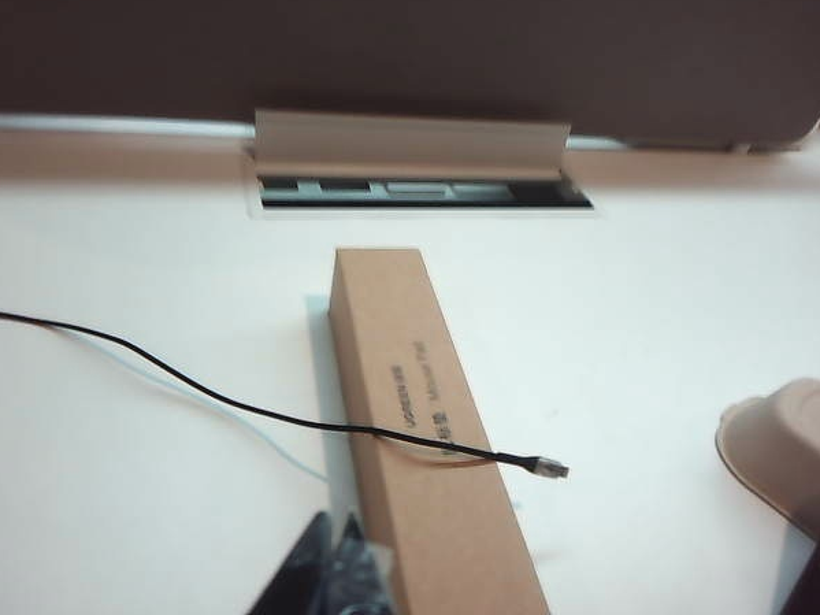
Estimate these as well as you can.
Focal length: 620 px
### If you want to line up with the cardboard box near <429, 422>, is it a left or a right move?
Easy: right.

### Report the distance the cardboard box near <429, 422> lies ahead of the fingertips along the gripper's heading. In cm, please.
20.9 cm more.

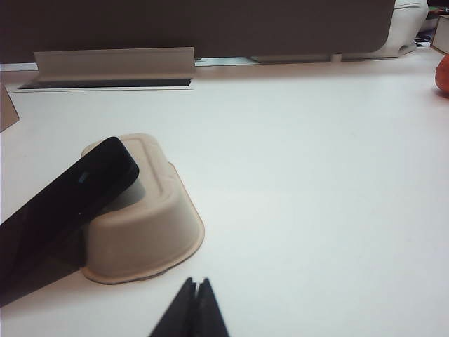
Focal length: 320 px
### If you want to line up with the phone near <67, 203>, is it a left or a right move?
Easy: left.

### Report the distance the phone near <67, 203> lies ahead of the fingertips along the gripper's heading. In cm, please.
15.1 cm more.

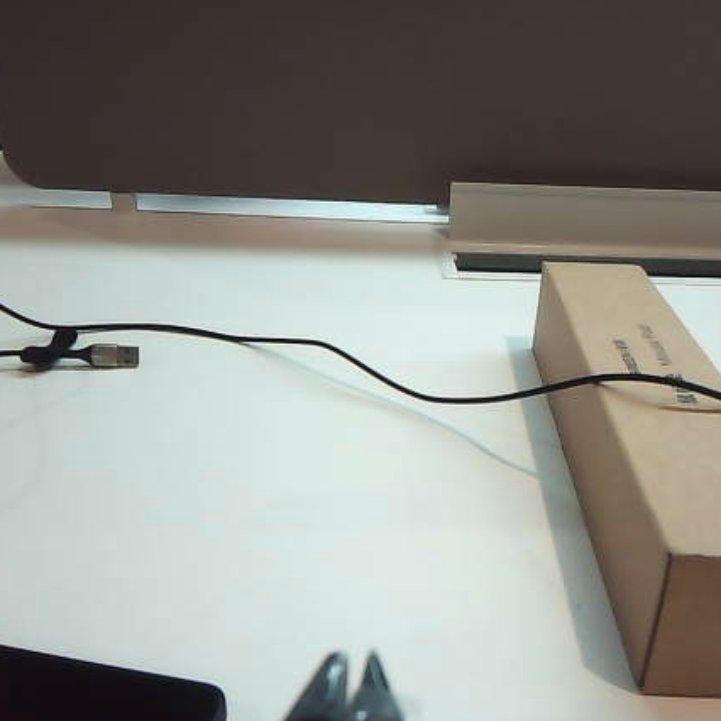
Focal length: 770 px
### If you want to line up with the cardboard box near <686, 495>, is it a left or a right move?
Easy: right.

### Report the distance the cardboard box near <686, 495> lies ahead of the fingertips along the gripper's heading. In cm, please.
16.9 cm more.

